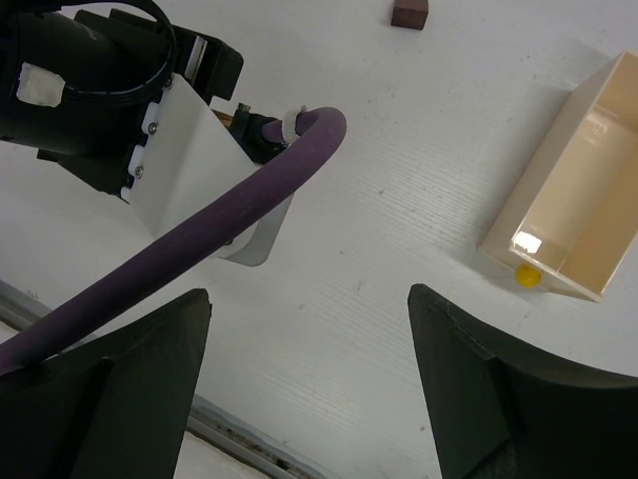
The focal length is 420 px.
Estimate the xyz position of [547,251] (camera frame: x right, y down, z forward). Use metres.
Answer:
(0.197, 0.010, 0.353)

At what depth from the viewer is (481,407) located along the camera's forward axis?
81 millimetres

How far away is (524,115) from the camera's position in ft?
1.183

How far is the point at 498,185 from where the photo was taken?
36.0cm

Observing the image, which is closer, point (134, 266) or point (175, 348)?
point (134, 266)

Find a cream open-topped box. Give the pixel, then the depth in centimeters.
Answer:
(542, 168), 31.6 centimeters

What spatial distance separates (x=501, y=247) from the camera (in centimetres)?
30.5

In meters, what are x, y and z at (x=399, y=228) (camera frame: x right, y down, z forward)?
(0.071, -0.009, 0.365)

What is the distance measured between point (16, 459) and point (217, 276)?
320 mm

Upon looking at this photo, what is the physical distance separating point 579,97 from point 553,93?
0.037m

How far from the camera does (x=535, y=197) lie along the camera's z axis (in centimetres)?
29.3

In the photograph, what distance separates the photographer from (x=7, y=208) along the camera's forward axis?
0.391 meters

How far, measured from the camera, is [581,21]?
0.359 m

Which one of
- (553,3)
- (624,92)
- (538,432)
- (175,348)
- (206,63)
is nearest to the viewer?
(538,432)

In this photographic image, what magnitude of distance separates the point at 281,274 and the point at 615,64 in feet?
0.980

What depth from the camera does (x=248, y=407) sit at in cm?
37.0

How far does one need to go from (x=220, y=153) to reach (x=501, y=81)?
1.014ft

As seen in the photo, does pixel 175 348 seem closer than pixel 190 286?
Yes
